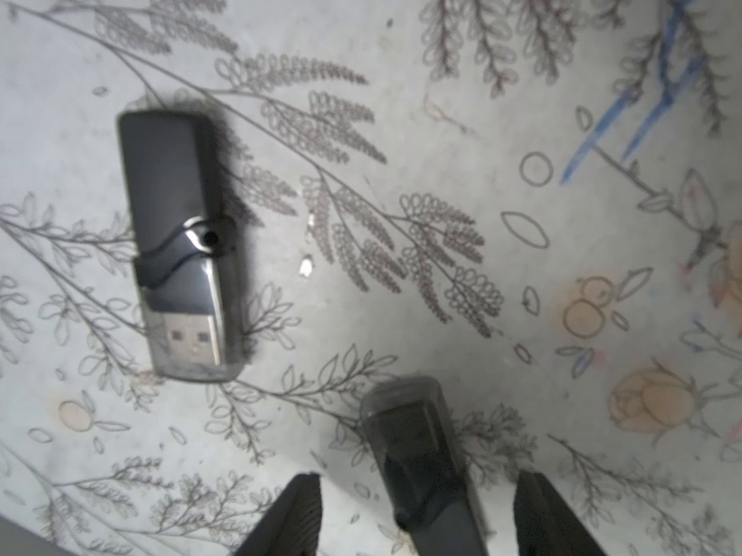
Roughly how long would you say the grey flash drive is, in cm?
about 5.3 cm
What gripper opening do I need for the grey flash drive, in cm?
about 1.9 cm
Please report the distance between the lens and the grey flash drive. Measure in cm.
about 7.5 cm
